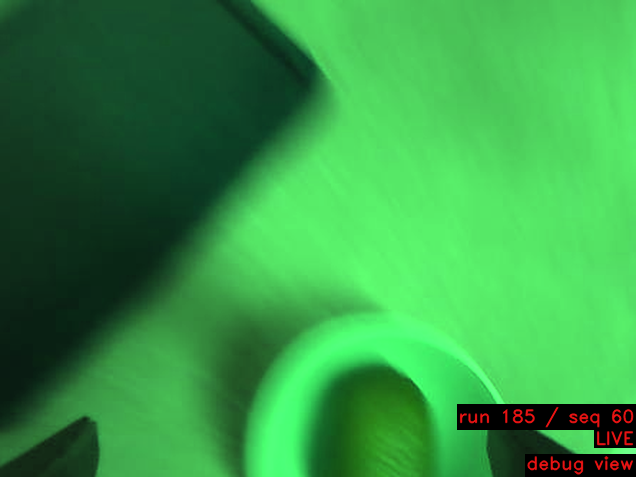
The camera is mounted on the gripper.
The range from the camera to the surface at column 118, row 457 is 30.4 cm.
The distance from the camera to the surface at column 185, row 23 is 38.0 cm.
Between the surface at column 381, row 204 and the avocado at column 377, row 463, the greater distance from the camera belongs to the surface at column 381, row 204.
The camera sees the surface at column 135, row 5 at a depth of 37.6 cm.
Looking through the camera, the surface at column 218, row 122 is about 36.7 cm away.
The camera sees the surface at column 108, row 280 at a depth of 32.5 cm.
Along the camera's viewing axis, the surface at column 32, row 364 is 30.4 cm out.
